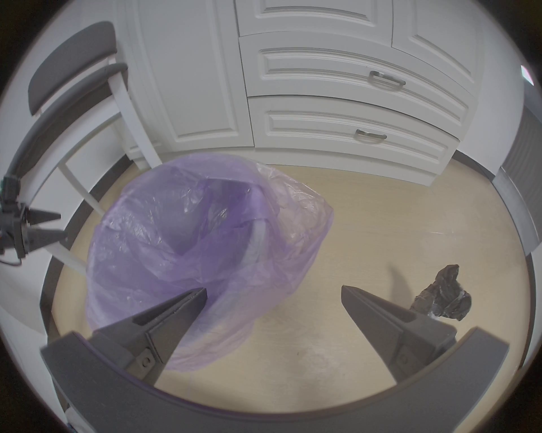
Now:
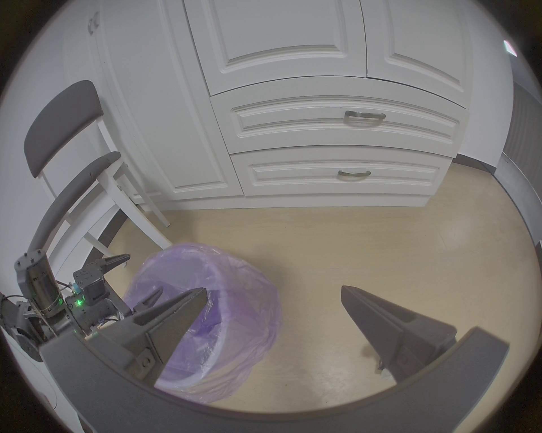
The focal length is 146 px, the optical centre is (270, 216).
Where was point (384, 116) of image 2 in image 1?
[404, 83]
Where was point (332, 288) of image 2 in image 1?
[347, 243]
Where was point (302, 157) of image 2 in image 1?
[322, 109]
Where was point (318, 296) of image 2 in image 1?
[333, 251]
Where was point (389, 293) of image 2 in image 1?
[403, 255]
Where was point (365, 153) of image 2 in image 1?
[384, 115]
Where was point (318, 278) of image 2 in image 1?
[332, 233]
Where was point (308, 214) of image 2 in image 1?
[319, 174]
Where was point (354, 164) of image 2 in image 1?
[372, 125]
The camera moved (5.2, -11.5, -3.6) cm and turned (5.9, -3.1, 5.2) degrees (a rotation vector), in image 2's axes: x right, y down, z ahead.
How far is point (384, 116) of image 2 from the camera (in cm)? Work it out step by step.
Match in image 1: (404, 83)
Lens distortion: too large to triangulate
Estimated depth ≈ 27.0 cm
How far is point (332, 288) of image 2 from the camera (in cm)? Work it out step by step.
Match in image 1: (347, 243)
Lens distortion: too large to triangulate
Estimated depth ≈ 37.0 cm
